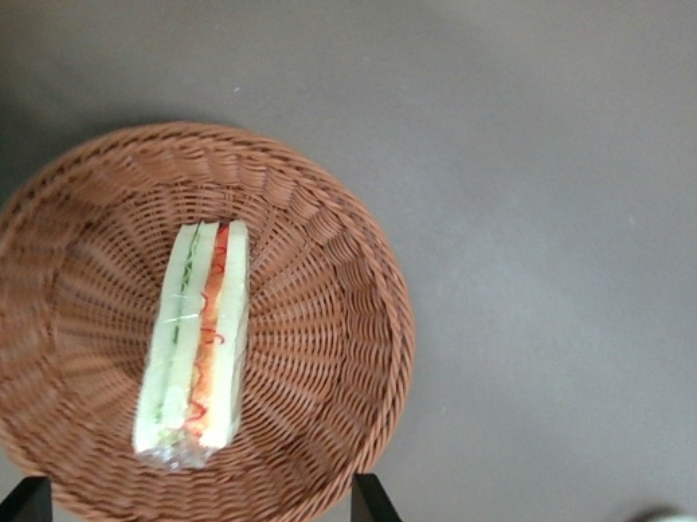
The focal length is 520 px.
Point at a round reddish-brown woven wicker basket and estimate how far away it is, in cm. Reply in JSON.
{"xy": [46, 404], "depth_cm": 37.4}
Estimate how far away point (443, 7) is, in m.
0.346
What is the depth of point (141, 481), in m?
0.387
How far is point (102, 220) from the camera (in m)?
0.361
